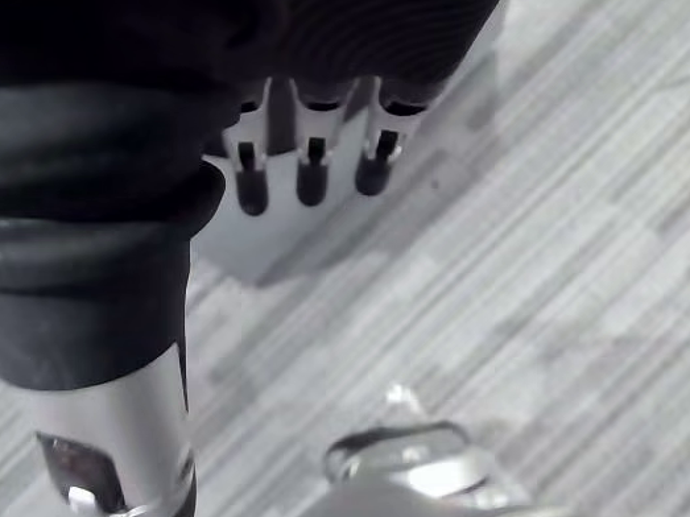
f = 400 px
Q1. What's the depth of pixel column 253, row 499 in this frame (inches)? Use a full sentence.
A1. The range from the camera to pixel column 253, row 499 is 21.2 in.

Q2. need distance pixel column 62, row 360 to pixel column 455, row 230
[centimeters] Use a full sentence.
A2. The real-world distance between pixel column 62, row 360 and pixel column 455, row 230 is approximately 54.2 cm.

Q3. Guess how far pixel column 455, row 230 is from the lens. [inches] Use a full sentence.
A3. The range from the camera to pixel column 455, row 230 is 22.1 in.

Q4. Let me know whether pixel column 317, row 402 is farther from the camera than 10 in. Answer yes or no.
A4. Yes.

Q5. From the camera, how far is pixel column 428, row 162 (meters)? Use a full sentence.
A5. The range from the camera to pixel column 428, row 162 is 0.597 m.

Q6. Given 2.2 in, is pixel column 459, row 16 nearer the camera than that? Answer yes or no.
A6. No.

